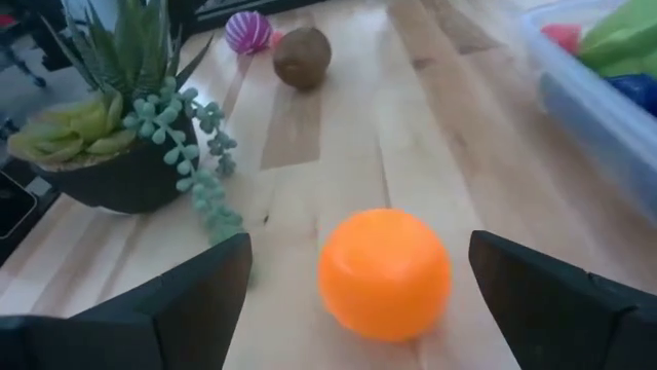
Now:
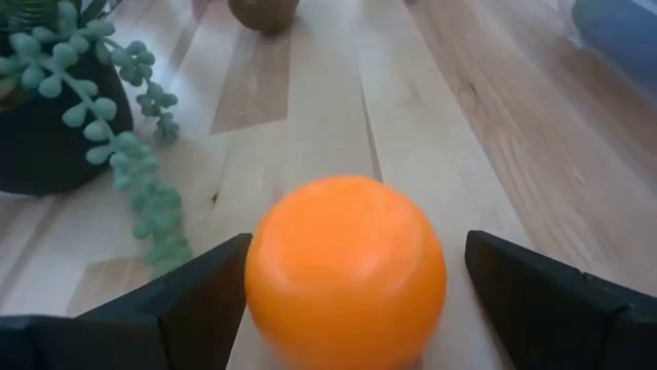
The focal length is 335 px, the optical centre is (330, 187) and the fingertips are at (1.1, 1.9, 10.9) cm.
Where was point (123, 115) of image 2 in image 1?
[196, 154]
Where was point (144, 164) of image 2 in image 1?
[215, 192]
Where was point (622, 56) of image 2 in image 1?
[570, 122]
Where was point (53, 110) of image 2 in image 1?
[157, 152]
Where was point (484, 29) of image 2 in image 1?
[473, 92]
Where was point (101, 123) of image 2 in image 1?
[187, 162]
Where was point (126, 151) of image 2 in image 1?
[203, 182]
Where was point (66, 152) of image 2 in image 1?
[158, 181]
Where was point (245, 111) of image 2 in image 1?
[286, 153]
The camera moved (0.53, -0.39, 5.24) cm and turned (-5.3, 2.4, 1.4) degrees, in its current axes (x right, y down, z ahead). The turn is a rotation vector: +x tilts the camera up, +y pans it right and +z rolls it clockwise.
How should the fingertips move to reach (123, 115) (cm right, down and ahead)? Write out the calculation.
Same point in image 1: (196, 154)
Lens distortion: small
Without the rotation = (196, 154) rotated by (5.3, -2.4, -1.4) degrees = (176, 125)
Parallax in x = 176 − 123 = 53 px
Pixels from centre = 176 − 330 = -154 px
Depth = (focal length × move right − pixels from centre × move ahead) / parallax = (335 × 0.53 − (-154) × 5.24) / 53 = (177.55 − (-806.96)) / 53 = 984.51 / 53 = 18.6 cm
Right of the camera = (x − centre x) × depth / focal length = (123 − 330) × 18.6 / 335 = -11.5 cm
Down from the camera = (y − centre y) × depth / focal length = (115 − 187) × 18.6 / 335 = -4.0 cm
Offset = (right, down, depth) − fingertips = (-11.5, -4.0, 18.6) − (1.1, 1.9, 10.9) = (-12.6, -5.9, 7.7) cm
Between the fingers? no
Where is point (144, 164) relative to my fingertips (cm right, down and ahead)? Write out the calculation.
Same point in image 1: (215, 192)
Lens distortion: small
Without the rotation = (215, 192) rotated by (5.3, -2.4, -1.4) degrees = (199, 164)
Parallax in x = 199 − 144 = 55 px
Pixels from centre = 199 − 330 = -131 px
Depth = (focal length × move right − pixels from centre × move ahead) / parallax = (335 × 0.53 − (-131) × 5.24) / 55 = (177.55 − (-686.44)) / 55 = 863.99 / 55 = 15.7 cm
Right of the camera = (x − centre x) × depth / focal length = (144 − 330) × 15.7 / 335 = -8.7 cm
Down from the camera = (y − centre y) × depth / focal length = (164 − 187) × 15.7 / 335 = -1.1 cm
Offset = (right, down, depth) − fingertips = (-8.7, -1.1, 15.7) − (1.1, 1.9, 10.9) = (-9.8, -3.0, 4.8) cm
Between the fingers? no
